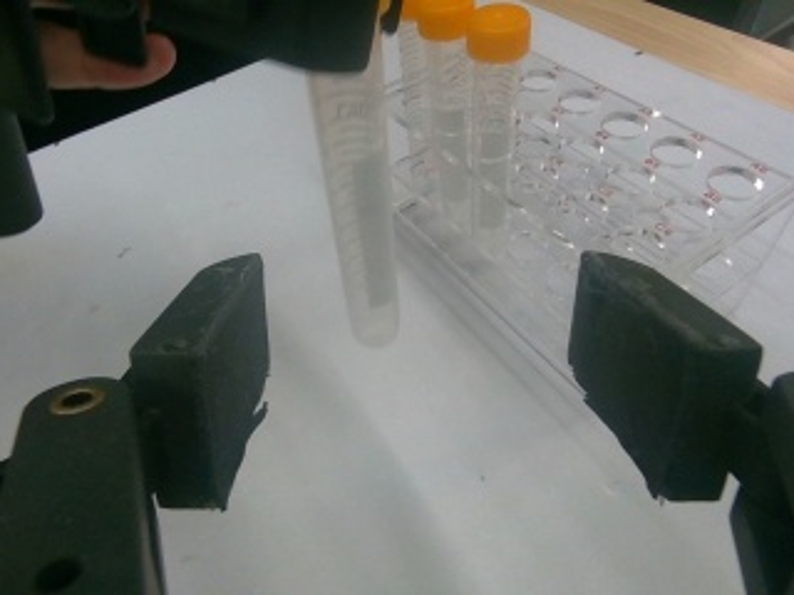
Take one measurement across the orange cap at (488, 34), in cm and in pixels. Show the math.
Real span ≈ 2.0 cm
Edge pixels: (467, 34), (529, 34)
Span in pixels = 529 − 467 = 62 px
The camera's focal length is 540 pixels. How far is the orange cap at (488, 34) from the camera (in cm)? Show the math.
Distance = focal length × real span ÷ span in pixels = 540 × 2.0 ÷ 62 = 17.4 cm
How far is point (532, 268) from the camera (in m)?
0.222
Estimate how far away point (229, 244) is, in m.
0.303
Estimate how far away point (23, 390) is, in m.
0.256
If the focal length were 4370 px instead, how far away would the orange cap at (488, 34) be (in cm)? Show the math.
Distance = focal length × real span ÷ span in pixels = 4370 × 2.0 ÷ 62 = 141.0 cm
